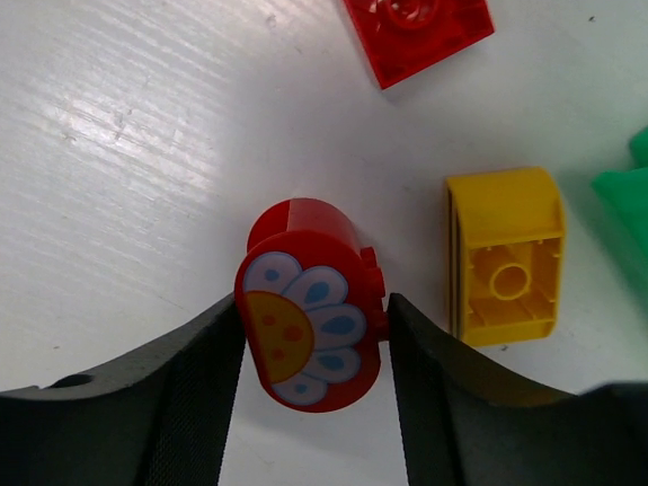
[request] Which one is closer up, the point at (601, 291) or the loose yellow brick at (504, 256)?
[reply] The loose yellow brick at (504, 256).
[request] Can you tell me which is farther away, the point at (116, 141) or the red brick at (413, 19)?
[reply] The point at (116, 141).
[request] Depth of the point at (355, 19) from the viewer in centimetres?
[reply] 10.6 cm.
